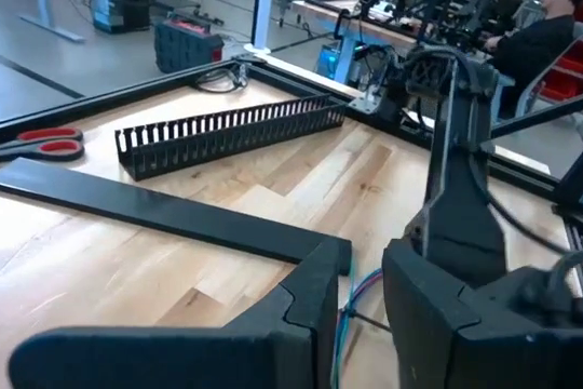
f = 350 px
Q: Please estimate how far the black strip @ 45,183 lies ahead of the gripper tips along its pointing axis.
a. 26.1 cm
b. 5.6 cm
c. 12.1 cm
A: a. 26.1 cm
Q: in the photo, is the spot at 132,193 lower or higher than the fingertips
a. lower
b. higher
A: b. higher
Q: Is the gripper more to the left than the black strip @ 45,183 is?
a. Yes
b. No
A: b. No
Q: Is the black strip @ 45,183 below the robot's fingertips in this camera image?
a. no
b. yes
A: a. no
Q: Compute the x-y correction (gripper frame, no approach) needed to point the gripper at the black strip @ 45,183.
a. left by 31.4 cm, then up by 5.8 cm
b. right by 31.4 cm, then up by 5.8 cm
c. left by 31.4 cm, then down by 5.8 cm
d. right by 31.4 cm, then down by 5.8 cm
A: c. left by 31.4 cm, then down by 5.8 cm
